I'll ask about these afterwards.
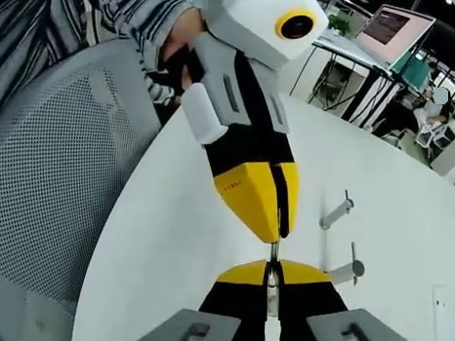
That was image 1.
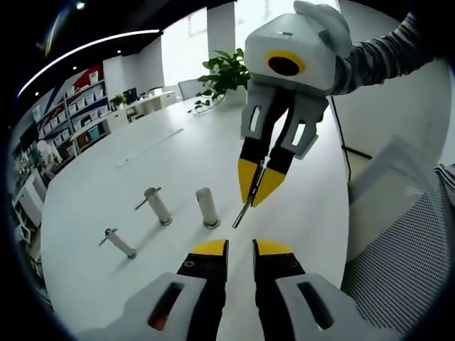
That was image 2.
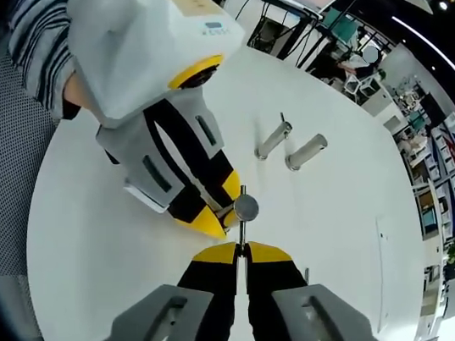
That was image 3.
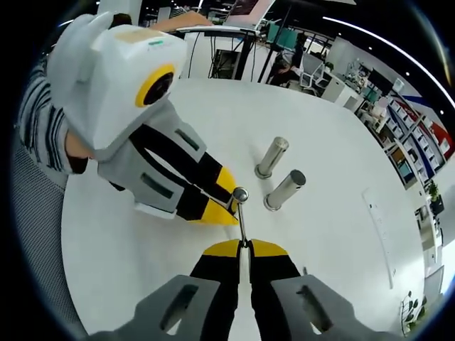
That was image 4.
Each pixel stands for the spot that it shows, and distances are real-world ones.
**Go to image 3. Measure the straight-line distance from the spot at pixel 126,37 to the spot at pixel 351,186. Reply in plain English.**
Straight line: 373 millimetres.

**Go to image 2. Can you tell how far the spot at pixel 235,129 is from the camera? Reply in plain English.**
I'd estimate 515 millimetres.

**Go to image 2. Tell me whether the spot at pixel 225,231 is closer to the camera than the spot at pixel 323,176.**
Yes.

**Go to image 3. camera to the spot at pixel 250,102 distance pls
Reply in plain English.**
I'd estimate 274 millimetres.

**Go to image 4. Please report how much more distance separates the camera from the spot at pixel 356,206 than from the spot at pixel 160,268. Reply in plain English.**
About 115 millimetres.

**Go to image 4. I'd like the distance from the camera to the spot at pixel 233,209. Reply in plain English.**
About 134 millimetres.

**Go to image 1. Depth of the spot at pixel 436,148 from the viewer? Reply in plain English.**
Its depth is about 2015 millimetres.

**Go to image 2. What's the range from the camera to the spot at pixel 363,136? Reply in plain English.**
Maybe 1593 millimetres.

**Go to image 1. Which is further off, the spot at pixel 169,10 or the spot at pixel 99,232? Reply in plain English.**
Farther: the spot at pixel 99,232

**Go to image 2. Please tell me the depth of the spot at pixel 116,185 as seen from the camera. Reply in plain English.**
About 292 millimetres.

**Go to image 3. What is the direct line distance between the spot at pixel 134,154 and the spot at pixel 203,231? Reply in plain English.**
Best guess: 74 millimetres.

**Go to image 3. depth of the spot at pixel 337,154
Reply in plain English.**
309 millimetres, roughly.

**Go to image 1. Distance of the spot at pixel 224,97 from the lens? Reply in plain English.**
Roughly 106 millimetres.

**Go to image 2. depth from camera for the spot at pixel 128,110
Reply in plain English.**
That's 3151 millimetres.

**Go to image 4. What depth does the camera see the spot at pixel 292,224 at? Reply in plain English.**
Roughly 183 millimetres from the viewpoint.

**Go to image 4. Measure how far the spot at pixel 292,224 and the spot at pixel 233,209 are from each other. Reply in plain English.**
Estimated: 99 millimetres.

